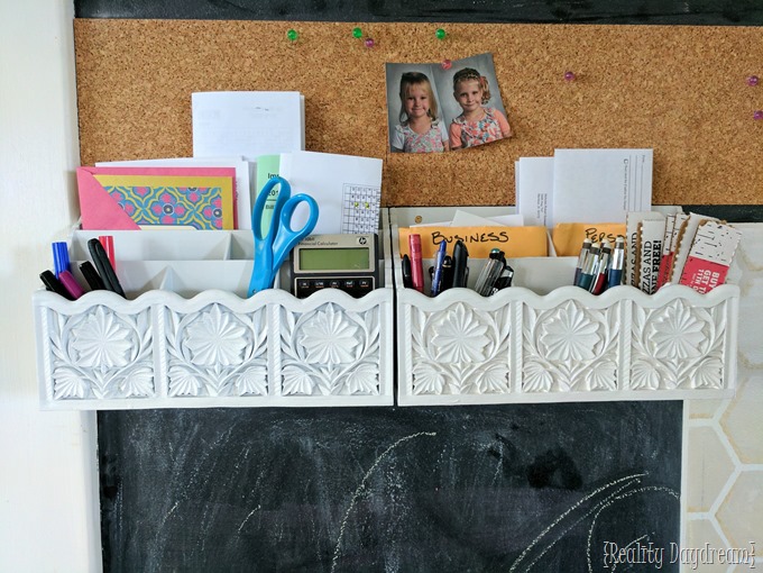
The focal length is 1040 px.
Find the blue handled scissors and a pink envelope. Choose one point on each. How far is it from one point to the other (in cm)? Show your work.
Blue handled scissors: at (276, 232), depth ≈ 102.2 cm
Pink envelope: at (111, 209), depth ≈ 106.4 cm
Offset across the image ≈ 17.5 cm
Depth offset = 106.4 − 102.2 = 4.2 cm
Distance = √(offset across the image² + depth offset²) = √(17.5² + 4.2²) = 18.0 cm
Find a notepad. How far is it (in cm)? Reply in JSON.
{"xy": [247, 123], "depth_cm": 109.4}
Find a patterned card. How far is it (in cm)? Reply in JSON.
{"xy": [173, 199], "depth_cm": 106.5}
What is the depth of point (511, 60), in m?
1.125
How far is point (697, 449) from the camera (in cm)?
116.8
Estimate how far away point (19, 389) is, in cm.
112.2
